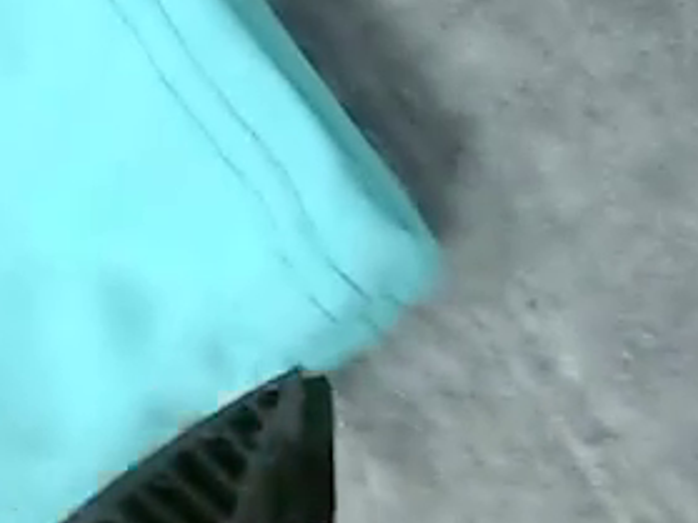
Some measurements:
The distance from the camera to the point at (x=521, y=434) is 204 mm.
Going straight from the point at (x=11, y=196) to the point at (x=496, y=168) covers 86 mm.
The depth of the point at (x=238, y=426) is 122 mm.
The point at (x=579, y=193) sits 201 mm from the camera.
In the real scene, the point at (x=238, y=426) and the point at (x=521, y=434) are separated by 93 mm, point to point.
